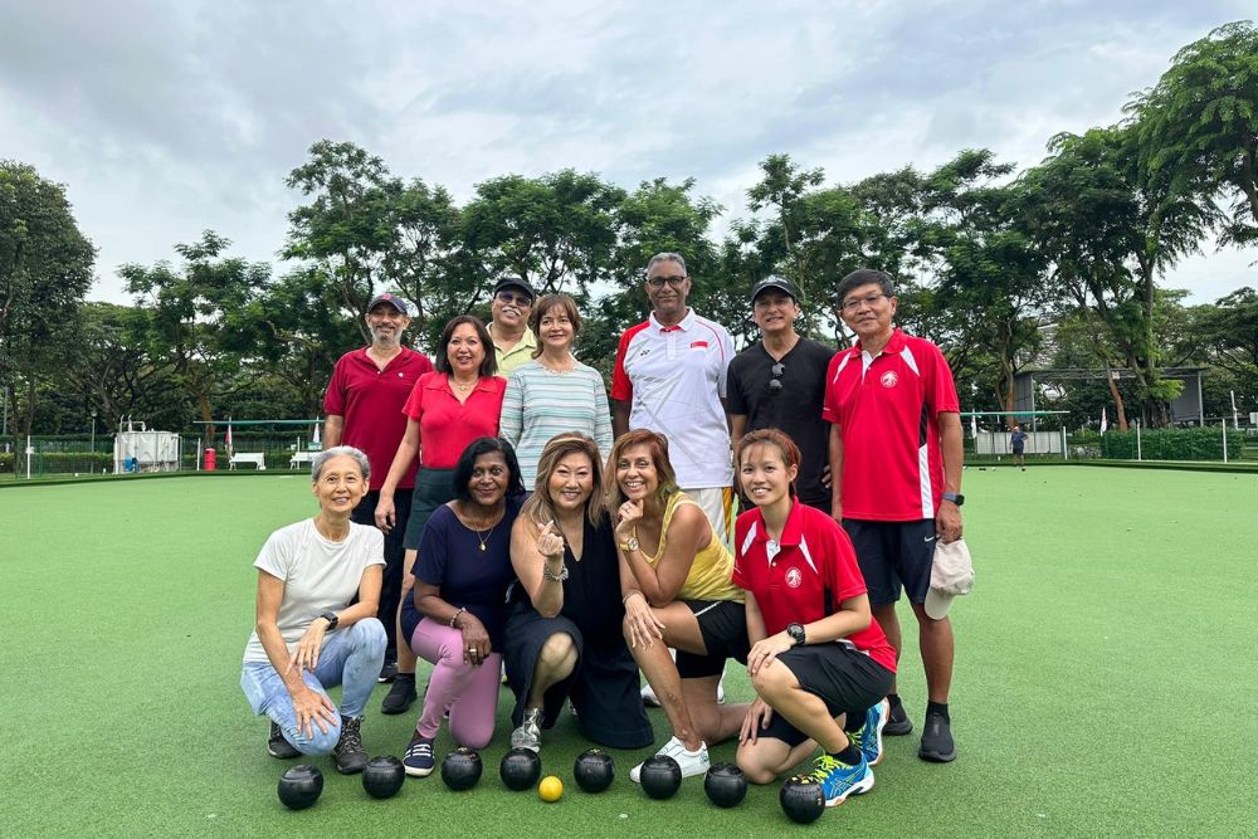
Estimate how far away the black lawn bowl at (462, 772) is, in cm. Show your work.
Opposite edges: (461, 747), (461, 791)
Physical size ~ 16.1 cm
Size in pixels = 791 - 747 = 44 px
Focal length ~ 800 px
Depth = focal length * physical size / size in pixels = 800 * 16.1 / 44 = 292.7 cm
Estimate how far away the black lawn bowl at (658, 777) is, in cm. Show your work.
Opposite edges: (660, 754), (660, 800)
Physical size ~ 16.1 cm
Size in pixels = 800 - 754 = 46 px
Depth = focal length * physical size / size in pixels = 800 * 16.1 / 46 = 280.0 cm
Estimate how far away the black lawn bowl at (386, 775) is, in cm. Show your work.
Opposite edges: (381, 755), (381, 800)
Physical size ~ 15.7 cm
Size in pixels = 800 - 755 = 45 px
Depth = focal length * physical size / size in pixels = 800 * 15.7 / 45 = 279.1 cm
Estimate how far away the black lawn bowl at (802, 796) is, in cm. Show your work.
Opposite edges: (801, 775), (801, 824)
Physical size ~ 16.1 cm
Size in pixels = 824 - 775 = 49 px
Depth = focal length * physical size / size in pixels = 800 * 16.1 / 49 = 262.9 cm
